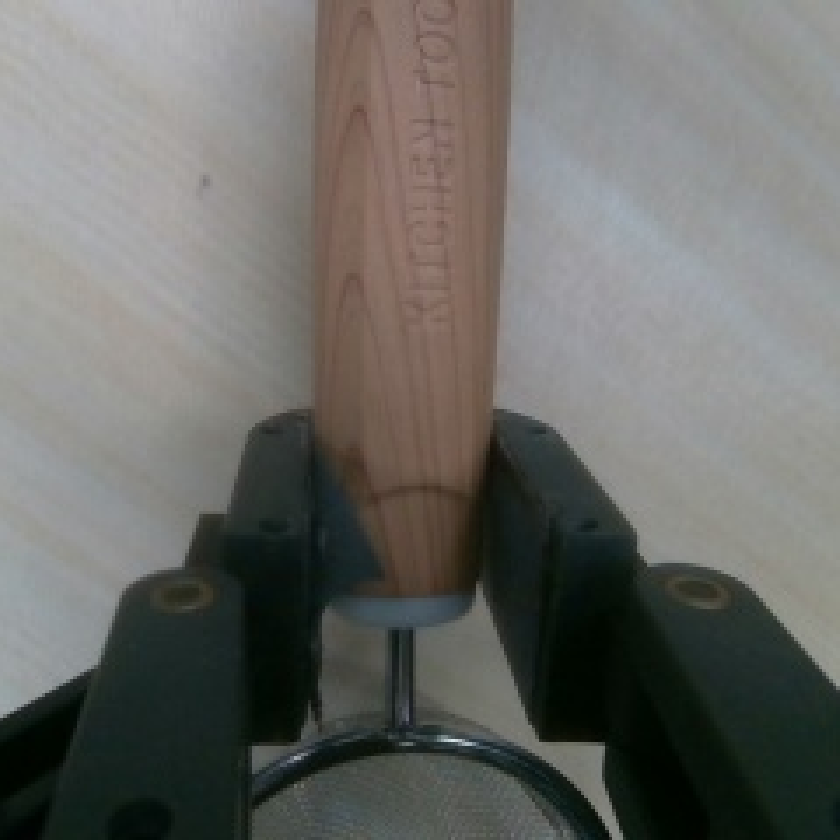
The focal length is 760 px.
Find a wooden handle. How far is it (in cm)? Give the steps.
Pixel: (414, 54)
Endpoints: (316, 299), (495, 299)
Size in pixels = 495 − 316 = 179 px
Actual size ≈ 2.1 cm
Depth = focal length × actual size / size in pixels = 760 × 2.1 / 179 = 8.9 cm
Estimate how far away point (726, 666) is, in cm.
6.0
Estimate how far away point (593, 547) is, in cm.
7.4
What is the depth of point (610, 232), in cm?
13.1
